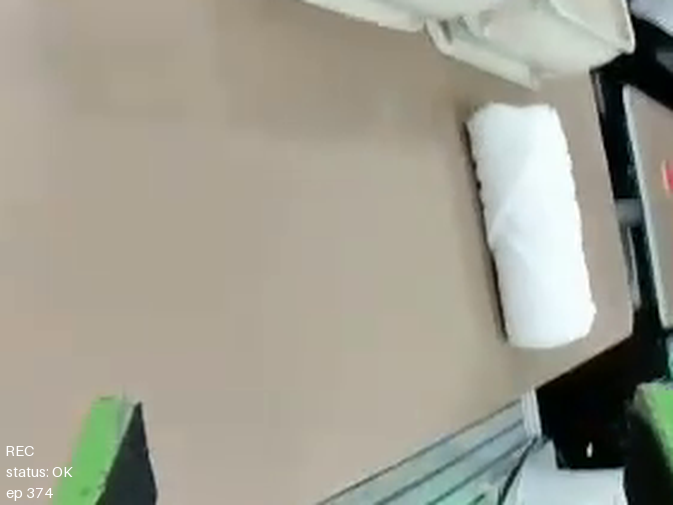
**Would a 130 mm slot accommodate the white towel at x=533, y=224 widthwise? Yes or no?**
yes

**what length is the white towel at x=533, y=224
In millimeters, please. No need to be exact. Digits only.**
210

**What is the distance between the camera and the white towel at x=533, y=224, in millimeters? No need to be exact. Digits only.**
732

